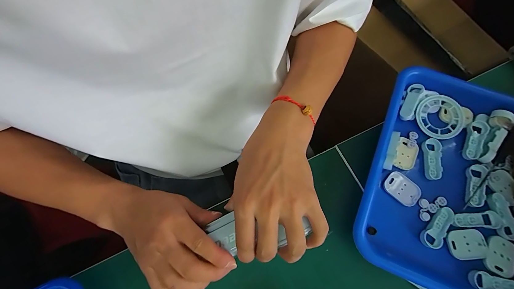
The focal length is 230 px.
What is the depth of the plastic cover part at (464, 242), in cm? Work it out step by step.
Endpoints: (447, 244), (487, 244)
Actual span ≈ 4.3 cm
Span in the image = 487 - 447 = 40 px
Distance = focal length × actual span / span in the image = 230 × 4.3 / 40 = 24.7 cm
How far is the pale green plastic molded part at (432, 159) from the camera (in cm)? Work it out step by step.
Endpoints: (430, 138), (435, 179)
Actual span ≈ 5.2 cm
Span in the image = √((435 - 430)² + (179 - 138)²) = 41 px
Distance = focal length × actual span / span in the image = 230 × 5.2 / 41 = 29.2 cm
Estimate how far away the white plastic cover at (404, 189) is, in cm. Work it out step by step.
Endpoints: (387, 177), (417, 201)
Actual span ≈ 4.6 cm
Span in the image = √((417 - 387)² + (201 - 177)²) = 38 px
Distance = focal length × actual span / span in the image = 230 × 4.6 / 38 = 27.8 cm
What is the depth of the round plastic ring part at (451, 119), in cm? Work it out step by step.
Endpoints: (415, 118), (464, 118)
Actual span ≈ 6.3 cm
Span in the image = 464 - 415 = 49 px
Distance = focal length × actual span / span in the image = 230 × 6.3 / 49 = 29.6 cm
